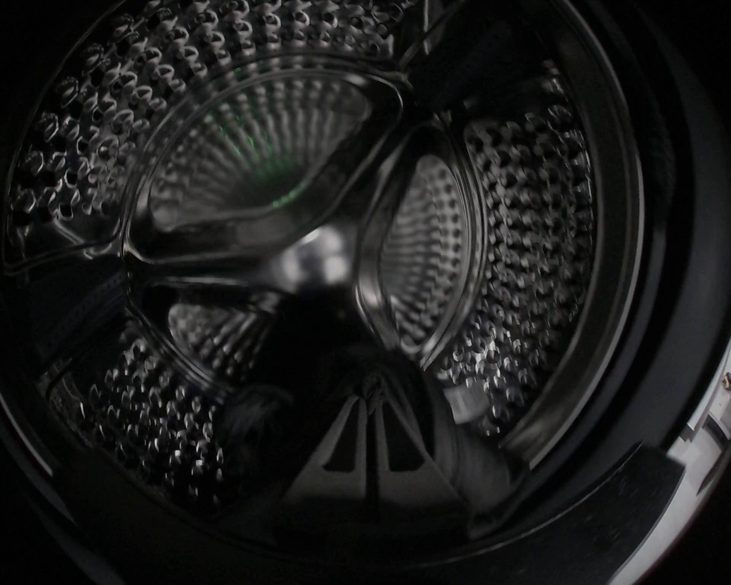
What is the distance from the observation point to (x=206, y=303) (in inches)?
7.19

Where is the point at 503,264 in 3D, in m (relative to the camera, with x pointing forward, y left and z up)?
(0.238, -0.194, 0.039)

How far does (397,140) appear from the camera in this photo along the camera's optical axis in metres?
0.19

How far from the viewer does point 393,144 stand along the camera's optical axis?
0.625 ft

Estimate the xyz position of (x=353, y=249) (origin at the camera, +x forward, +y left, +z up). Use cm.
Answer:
(20.2, 1.1, 4.4)

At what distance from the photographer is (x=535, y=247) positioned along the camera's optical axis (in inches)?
7.31

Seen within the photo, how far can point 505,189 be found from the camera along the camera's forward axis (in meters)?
0.19

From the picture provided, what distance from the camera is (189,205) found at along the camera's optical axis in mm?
152

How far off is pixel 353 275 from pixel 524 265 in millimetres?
213

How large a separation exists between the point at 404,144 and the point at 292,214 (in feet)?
0.50

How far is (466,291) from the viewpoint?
11.87 inches

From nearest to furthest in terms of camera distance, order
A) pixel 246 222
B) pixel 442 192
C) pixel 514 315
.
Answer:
pixel 246 222 < pixel 514 315 < pixel 442 192

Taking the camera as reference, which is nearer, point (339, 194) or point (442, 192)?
point (339, 194)

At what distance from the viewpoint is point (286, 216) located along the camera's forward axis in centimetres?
17.8

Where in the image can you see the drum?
(427, 252)

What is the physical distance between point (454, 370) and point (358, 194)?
0.28 meters

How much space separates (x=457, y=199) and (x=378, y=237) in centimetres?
16.8

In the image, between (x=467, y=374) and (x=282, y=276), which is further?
(x=467, y=374)
